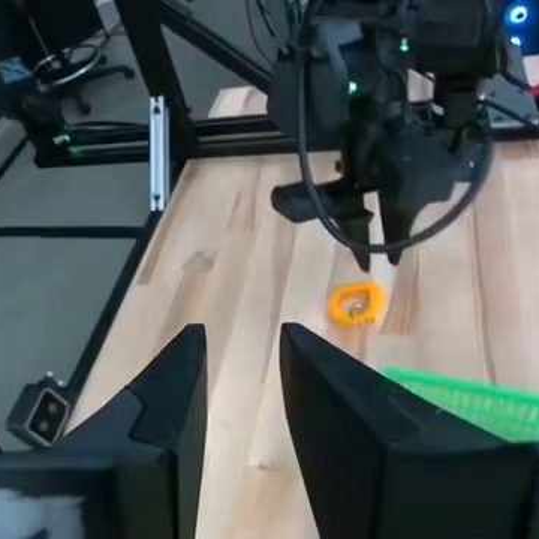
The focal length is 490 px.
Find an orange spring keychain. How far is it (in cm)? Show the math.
Pixel: (355, 301)
Edge pixels: (328, 303), (384, 303)
Apparent size = 384 - 328 = 56 px
True size: about 5.2 cm
Depth = focal length * true size / apparent size = 490 * 5.2 / 56 = 45.5 cm
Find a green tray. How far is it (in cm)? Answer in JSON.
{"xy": [523, 416], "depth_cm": 33.9}
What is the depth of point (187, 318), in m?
0.526
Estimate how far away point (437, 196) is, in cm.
36.8
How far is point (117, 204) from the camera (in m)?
2.164
